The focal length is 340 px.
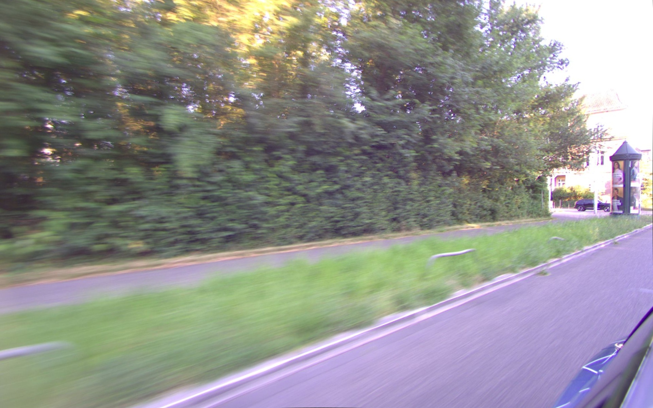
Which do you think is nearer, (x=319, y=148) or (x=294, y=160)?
(x=294, y=160)

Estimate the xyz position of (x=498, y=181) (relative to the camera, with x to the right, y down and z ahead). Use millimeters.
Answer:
(9726, -972, 18635)

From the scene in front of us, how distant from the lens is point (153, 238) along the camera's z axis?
7.38m

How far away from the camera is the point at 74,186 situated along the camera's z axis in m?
6.58

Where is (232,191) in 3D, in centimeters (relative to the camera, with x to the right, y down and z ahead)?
(-218, -21, 822)

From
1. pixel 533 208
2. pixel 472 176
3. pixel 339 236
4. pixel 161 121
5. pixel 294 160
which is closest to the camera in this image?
pixel 161 121

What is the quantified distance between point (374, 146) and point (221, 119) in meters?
5.82

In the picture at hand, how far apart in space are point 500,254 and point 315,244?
4.69m

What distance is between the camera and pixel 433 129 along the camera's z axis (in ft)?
43.9

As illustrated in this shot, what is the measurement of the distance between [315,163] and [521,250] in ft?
18.3

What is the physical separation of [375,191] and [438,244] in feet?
14.0

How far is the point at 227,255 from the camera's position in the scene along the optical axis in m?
7.95

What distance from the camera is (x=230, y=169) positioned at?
792 cm

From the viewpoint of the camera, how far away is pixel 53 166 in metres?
6.19

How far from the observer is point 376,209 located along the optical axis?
37.3 ft

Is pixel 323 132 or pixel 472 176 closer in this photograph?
pixel 323 132

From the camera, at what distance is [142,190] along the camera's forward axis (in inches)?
289

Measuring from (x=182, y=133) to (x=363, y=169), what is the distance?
6.18 meters

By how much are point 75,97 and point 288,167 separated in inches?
195

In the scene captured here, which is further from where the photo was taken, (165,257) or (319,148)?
(319,148)

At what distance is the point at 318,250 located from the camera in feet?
29.0

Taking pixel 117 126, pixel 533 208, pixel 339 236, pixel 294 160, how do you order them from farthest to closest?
pixel 533 208
pixel 339 236
pixel 294 160
pixel 117 126

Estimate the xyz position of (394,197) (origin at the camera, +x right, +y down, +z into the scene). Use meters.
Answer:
(2.68, -0.10, 12.49)
